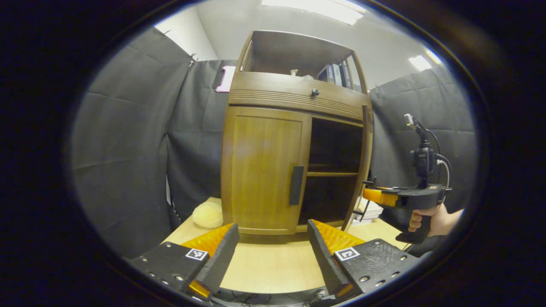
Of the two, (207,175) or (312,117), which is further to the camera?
(207,175)

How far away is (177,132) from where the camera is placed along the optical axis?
0.954 m

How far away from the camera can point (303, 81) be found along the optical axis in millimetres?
500

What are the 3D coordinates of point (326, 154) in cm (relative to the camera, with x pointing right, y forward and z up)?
(39.7, 93.7, 0.9)

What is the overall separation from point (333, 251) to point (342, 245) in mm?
11

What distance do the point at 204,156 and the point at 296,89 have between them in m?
0.905

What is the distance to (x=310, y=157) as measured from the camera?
3.089 feet

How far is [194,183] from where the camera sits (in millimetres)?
1037

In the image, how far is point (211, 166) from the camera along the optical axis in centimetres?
104.3

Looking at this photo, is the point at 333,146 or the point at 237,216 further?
the point at 333,146

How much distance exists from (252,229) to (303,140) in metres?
0.515

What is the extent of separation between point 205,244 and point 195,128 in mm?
1146

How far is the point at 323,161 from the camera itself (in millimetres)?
944

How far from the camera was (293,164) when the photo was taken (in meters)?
0.533

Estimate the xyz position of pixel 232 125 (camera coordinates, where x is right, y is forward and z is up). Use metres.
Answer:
(-0.154, 0.503, 0.129)

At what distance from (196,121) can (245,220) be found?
3.151ft

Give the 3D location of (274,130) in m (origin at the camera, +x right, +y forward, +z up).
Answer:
(0.008, 0.519, 0.110)

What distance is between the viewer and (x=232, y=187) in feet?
1.741

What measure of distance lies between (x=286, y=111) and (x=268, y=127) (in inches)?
4.09

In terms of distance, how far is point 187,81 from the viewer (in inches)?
36.87

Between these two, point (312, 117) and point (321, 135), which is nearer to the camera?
point (312, 117)
